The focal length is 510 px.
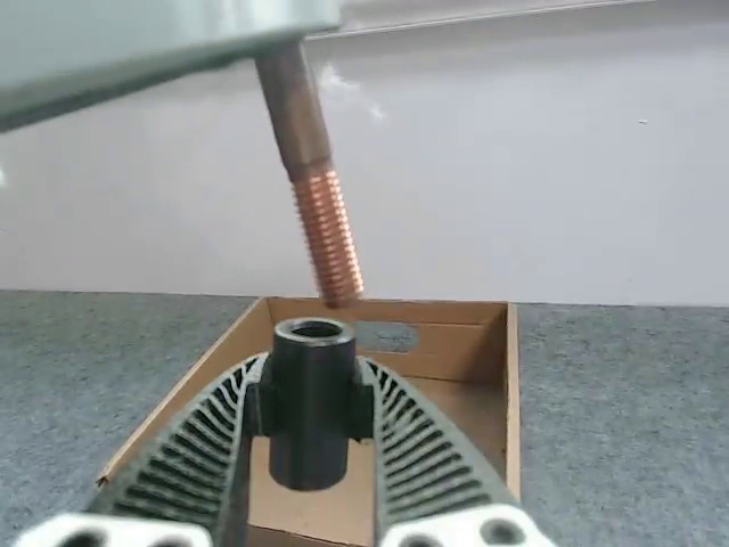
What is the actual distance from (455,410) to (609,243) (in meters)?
0.214

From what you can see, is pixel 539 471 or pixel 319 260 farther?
pixel 539 471

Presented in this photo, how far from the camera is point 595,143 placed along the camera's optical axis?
1.374ft

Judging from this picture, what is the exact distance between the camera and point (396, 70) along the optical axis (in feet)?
1.437

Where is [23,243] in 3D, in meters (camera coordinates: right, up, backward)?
(-0.418, 0.036, -0.616)

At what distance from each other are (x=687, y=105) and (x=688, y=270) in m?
0.139

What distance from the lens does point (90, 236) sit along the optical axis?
0.588 meters

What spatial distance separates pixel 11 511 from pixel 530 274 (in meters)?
0.430

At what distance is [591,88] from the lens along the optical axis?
402mm

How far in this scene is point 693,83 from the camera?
37.9 centimetres

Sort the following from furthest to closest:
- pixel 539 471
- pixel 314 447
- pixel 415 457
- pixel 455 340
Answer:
pixel 455 340 > pixel 539 471 > pixel 314 447 > pixel 415 457

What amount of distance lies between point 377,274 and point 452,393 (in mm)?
183

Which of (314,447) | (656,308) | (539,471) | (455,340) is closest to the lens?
(314,447)

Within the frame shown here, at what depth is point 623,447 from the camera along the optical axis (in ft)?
1.027

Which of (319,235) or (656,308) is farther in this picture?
(656,308)

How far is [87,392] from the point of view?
421 mm

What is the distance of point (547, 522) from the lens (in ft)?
0.885

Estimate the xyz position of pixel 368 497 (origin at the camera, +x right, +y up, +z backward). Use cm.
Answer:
(-0.2, -12.7, -29.2)

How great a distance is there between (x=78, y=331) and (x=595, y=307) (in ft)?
1.668

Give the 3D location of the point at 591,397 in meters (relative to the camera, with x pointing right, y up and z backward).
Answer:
(0.152, -0.086, -0.358)

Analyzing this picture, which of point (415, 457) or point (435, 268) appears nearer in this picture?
point (415, 457)

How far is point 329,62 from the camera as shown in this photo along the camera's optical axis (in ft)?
1.478

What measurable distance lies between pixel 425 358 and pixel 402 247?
150 millimetres
